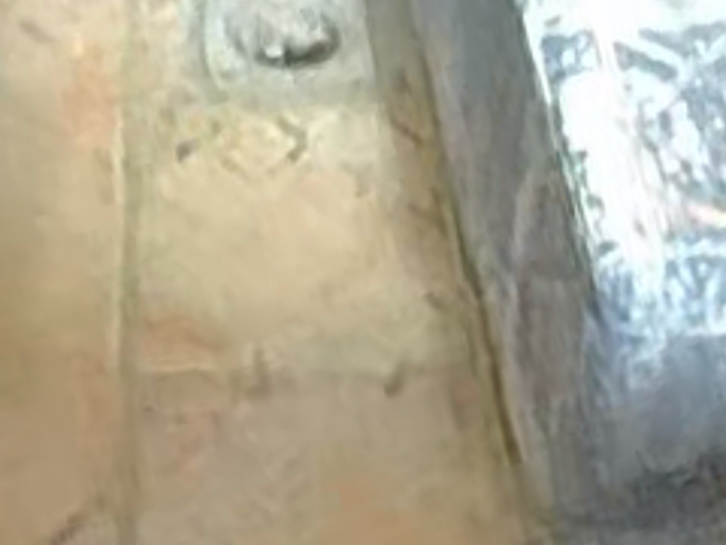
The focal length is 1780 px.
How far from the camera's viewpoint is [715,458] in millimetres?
733

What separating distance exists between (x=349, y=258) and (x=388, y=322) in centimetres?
4.8

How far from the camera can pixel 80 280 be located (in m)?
0.895

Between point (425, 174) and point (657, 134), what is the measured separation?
0.877 feet

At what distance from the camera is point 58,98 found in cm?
99.3

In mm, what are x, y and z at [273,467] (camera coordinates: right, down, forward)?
(-42, 91, 831)

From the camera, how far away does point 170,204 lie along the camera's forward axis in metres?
0.945

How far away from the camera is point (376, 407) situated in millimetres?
858

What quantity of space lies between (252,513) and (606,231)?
0.753 ft

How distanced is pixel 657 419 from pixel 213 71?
41.2 centimetres

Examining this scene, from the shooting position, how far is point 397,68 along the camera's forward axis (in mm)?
1020

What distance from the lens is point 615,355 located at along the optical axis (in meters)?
0.686

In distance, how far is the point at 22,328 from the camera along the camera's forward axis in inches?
34.10

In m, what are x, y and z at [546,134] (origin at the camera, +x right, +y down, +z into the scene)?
(0.075, -0.057, 0.738)

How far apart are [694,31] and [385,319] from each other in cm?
22.5

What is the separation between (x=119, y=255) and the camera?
2.989 ft

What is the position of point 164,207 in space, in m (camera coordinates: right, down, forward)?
(-0.106, -0.035, 0.942)

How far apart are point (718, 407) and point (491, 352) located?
0.622 ft
